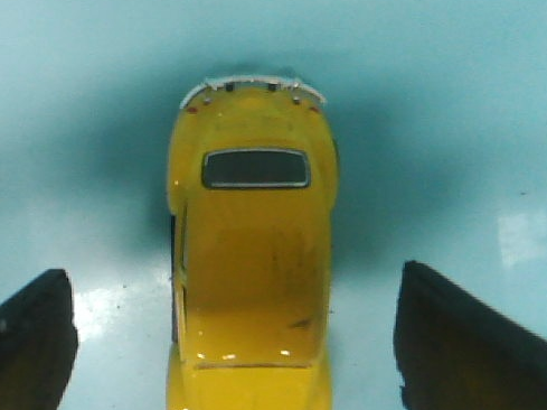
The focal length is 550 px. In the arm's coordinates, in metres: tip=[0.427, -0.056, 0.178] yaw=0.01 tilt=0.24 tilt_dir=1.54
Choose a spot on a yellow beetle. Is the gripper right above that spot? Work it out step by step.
Yellow beetle: at (250, 278)
Where the gripper would land: (230, 321)
Offset right in the image ≈ 0.004 m
Offset up in the image ≈ 0.010 m
Image right, in the arm's axes = (cos(yaw), sin(yaw)) = (cos(0.01), sin(0.01)) = (1.000, 0.010)
Image up, in the arm's axes = (-sin(yaw), cos(yaw)) = (-0.010, 1.000)
Move = offset right × image right + offset up × image up = 0.004 × (1.000, 0.010) + 0.010 × (-0.010, 1.000) = (0.004, 0.010) m
New position = tip + move = (0.427, -0.056) + (0.004, 0.010) = (0.431, -0.046) m
Distance to move = √(0.004² + 0.010²) = 0.011 m
Lined up (within 0.02 m)? 0.011 < 0.02, so yes
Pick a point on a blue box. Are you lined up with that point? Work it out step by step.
Blue box: at (43, 65)
Where the gripper would land: (230, 321)
Offset right in the image ≈ -0.053 m
Offset up in the image ≈ 0.058 m
Image right, in the arm's axes = (cos(yaw), sin(yaw)) = (cos(0.01), sin(0.01)) = (1.000, 0.010)
Image up, in the arm's axes = (-sin(yaw), cos(yaw)) = (-0.010, 1.000)
Move = offset right × image right + offset up × image up = -0.053 × (1.000, 0.010) + 0.058 × (-0.010, 1.000) = (-0.054, 0.057) m
New position = tip + move = (0.427, -0.056) + (-0.054, 0.057) = (0.373, 0.001) m
Distance to move = √((-0.054)² + 0.057²) = 0.079 m
Lined up (within 0.02 m)? 0.079 ≥ 0.02, so no
